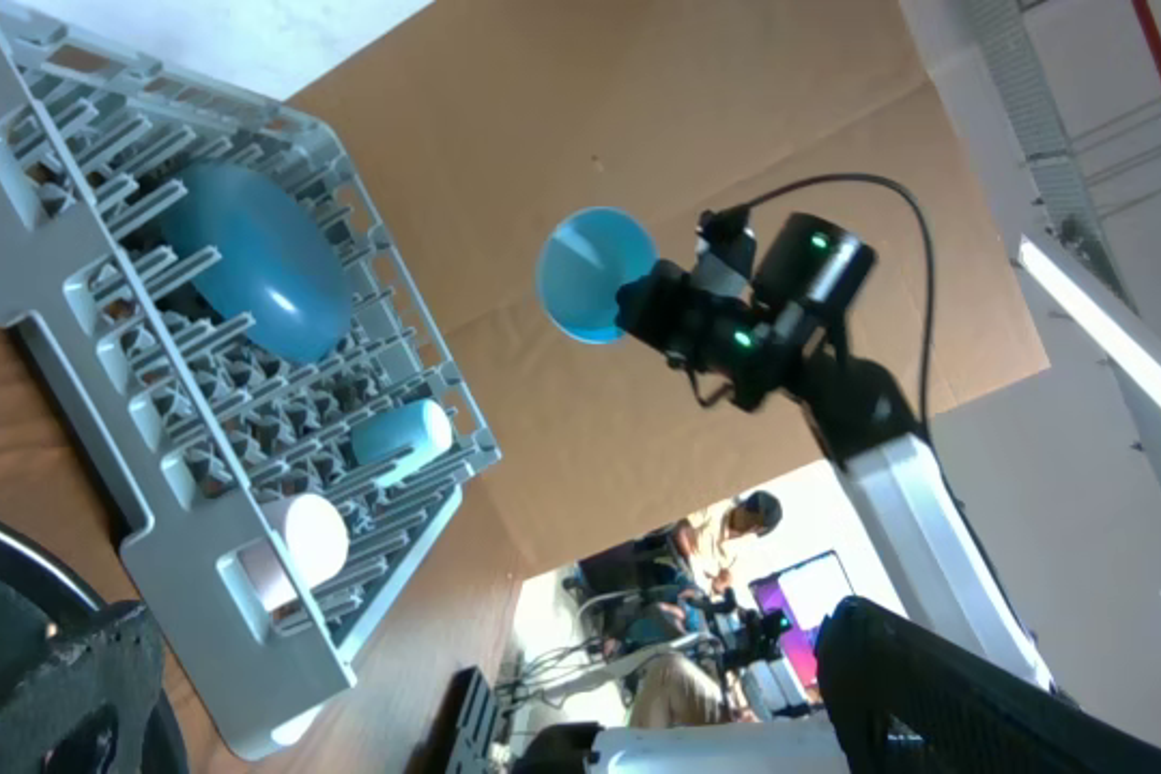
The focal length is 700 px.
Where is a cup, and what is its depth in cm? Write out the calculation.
Location: (413, 428)
Edges: (360, 463), (443, 413)
Span in the image = sqrt((443 - 360)^2 + (463 - 413)^2) = 97 px
Actual span: about 9.5 cm
Depth = focal length * actual span / span in the image = 700 * 9.5 / 97 = 68.6 cm
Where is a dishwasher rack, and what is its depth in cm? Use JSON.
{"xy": [41, 125], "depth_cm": 38.6}
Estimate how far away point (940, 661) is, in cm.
7.3
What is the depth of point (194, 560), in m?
0.418
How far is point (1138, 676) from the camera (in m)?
3.448
